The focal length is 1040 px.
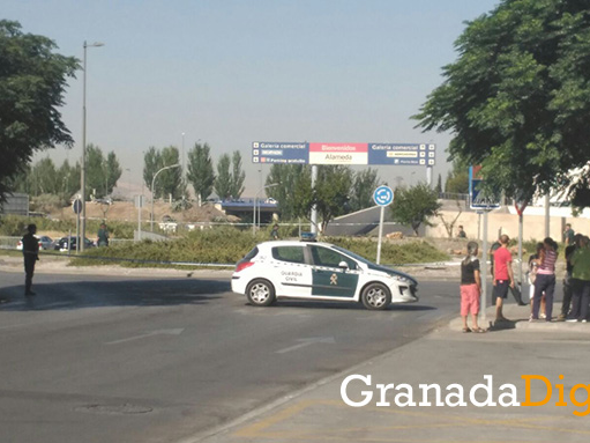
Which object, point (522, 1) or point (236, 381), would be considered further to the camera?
point (522, 1)

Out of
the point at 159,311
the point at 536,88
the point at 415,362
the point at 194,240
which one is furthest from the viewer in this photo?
the point at 194,240

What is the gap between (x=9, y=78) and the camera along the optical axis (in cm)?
2211

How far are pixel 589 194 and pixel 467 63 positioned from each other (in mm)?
5063

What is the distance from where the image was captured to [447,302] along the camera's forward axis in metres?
27.2

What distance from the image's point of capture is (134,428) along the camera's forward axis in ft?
31.9

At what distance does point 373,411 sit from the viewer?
10.5m

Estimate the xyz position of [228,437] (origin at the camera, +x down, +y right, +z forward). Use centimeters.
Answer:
(190, -59, 918)

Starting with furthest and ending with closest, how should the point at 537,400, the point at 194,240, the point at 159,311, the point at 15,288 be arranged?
1. the point at 194,240
2. the point at 15,288
3. the point at 159,311
4. the point at 537,400

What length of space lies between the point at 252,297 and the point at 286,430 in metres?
15.1

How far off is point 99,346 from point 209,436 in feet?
24.0

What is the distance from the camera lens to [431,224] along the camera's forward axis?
220ft

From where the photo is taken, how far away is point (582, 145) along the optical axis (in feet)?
64.8

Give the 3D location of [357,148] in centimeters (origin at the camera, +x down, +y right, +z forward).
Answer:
(-547, 469, 7835)

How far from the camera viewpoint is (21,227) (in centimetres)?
7361

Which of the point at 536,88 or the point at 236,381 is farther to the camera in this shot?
the point at 536,88

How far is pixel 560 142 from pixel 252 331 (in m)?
6.70

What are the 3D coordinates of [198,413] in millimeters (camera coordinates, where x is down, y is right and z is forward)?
(1950, -987, 10595)

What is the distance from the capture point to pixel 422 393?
1163 cm

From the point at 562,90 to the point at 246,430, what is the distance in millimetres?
11012

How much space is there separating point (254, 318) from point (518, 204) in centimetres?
629

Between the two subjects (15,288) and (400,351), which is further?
(15,288)

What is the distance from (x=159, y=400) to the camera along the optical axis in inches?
442
